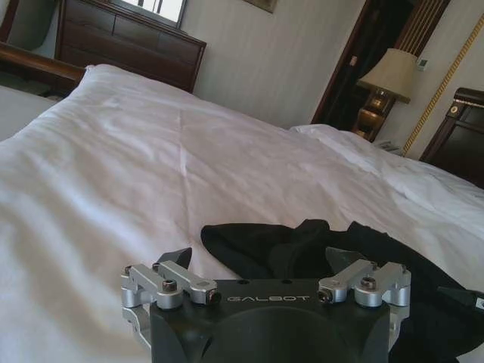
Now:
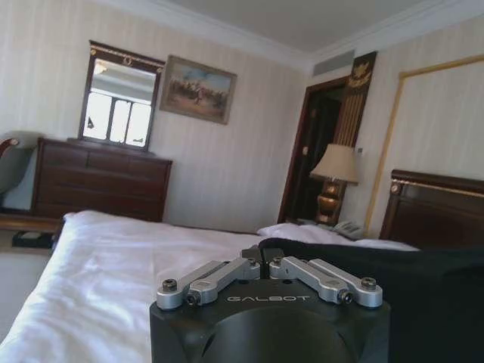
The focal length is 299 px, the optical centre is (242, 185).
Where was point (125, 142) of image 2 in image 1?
[157, 13]
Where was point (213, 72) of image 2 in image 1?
out of view
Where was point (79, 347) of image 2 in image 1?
[91, 160]
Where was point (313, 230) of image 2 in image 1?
[352, 136]
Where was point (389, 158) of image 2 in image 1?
[457, 75]
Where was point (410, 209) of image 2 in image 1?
[465, 135]
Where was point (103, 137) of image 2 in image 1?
[135, 3]
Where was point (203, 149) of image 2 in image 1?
[241, 38]
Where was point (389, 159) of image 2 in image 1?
[456, 76]
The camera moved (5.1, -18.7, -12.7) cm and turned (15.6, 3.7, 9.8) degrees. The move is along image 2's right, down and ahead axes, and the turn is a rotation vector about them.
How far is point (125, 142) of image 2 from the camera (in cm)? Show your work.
In image 1: (157, 13)
Lens distortion: small
Corrected for the turn = (157, 13) rotated by (-15.6, -3.7, -9.8) degrees = (126, 122)
Shift in y = 122 - 142 = -20 px
Pixels from centre = 122 - 185 = -63 px
Depth = (focal length * move down - pixels from centre * move ahead) / shift = (299 * (-18.7) - (-63) * (-12.7)) / (-20) = (-5591.3 - 800.1) / (-20) = -6391.4 / (-20) = 319.6 cm
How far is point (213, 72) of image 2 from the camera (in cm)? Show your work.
In image 1: out of view, so can't triangulate
Estimated depth: about 341.9 cm
